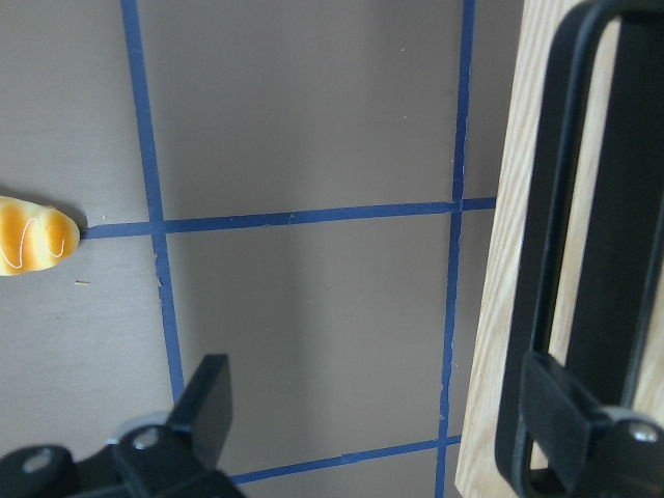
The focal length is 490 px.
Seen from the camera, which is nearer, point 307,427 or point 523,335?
point 523,335

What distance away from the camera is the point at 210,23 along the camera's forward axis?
32.6cm

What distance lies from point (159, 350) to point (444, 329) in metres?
0.244

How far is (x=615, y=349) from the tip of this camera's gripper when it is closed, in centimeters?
8.4

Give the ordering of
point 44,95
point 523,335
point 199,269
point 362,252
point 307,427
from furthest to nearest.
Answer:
1. point 307,427
2. point 362,252
3. point 199,269
4. point 44,95
5. point 523,335

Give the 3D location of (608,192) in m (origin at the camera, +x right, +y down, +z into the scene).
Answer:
(0.089, -0.018, 0.161)

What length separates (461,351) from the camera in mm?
450

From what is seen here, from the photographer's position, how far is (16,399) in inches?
14.59

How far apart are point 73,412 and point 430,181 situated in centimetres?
34.0

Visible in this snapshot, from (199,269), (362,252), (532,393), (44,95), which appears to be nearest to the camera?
(532,393)

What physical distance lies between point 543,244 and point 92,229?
31.1cm

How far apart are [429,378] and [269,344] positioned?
6.07 inches

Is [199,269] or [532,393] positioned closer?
[532,393]

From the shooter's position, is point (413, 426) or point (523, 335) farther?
point (413, 426)

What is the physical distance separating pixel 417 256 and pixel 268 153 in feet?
0.496

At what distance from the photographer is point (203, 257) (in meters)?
0.371

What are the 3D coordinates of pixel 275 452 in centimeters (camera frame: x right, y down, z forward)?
(-5.9, 18.5, 43.7)

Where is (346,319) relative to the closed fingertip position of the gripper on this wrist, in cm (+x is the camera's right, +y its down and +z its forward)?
(-0.7, 2.2, 25.4)

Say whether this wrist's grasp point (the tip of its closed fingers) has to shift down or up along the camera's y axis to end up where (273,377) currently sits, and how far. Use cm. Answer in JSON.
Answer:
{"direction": "down", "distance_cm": 7.2}

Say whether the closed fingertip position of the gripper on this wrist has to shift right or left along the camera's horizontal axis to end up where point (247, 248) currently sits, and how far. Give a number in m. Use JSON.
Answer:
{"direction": "left", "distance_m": 0.084}

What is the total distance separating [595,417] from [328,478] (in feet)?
1.312

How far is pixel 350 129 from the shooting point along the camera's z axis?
1.206 ft

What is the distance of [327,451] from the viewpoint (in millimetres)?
449

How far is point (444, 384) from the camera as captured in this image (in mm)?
457

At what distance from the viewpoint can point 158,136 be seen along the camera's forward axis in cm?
33.9

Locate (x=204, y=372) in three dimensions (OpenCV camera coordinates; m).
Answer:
(-0.036, 0.034, 0.130)

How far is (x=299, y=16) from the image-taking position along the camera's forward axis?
337 mm
